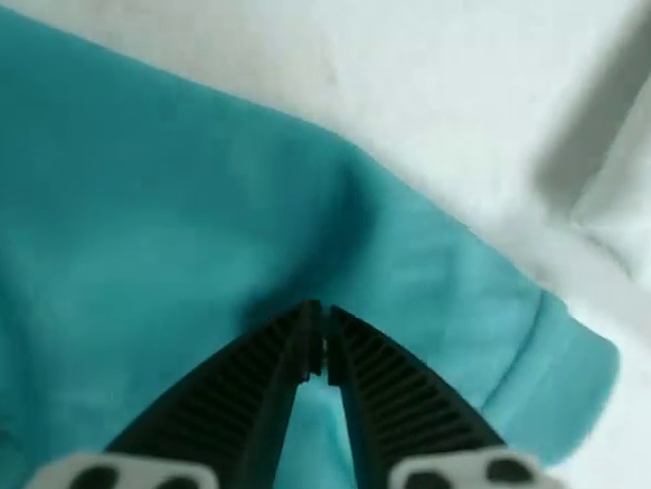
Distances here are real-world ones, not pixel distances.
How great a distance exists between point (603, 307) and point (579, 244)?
0.072ft

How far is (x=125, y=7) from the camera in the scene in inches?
5.39

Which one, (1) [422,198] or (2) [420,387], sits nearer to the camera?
(2) [420,387]

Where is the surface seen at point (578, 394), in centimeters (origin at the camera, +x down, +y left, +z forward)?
(4.4, -7.4, 14.4)

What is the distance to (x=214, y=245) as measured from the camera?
0.456 ft

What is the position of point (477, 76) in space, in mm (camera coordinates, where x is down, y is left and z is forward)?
(-46, -42, 138)

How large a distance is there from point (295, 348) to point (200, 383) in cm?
2.5

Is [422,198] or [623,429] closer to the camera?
[422,198]

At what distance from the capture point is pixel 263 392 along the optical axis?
98mm

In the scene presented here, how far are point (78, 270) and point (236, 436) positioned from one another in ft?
0.26

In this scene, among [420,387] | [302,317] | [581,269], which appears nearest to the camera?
[420,387]

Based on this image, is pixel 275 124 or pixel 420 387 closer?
pixel 420 387

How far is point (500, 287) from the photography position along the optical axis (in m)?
0.14

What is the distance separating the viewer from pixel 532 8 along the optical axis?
5.28 inches

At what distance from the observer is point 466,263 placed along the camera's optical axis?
5.25 inches

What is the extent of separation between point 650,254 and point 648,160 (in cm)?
2.3

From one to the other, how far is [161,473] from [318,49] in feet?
0.36

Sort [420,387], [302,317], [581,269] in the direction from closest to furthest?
[420,387] → [302,317] → [581,269]

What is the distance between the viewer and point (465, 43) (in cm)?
13.6

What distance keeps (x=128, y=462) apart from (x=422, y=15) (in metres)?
0.12

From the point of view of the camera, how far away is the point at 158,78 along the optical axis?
130 mm

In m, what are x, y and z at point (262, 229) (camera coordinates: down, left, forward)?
(-0.004, 0.017, 0.138)

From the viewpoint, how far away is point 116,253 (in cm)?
14.0
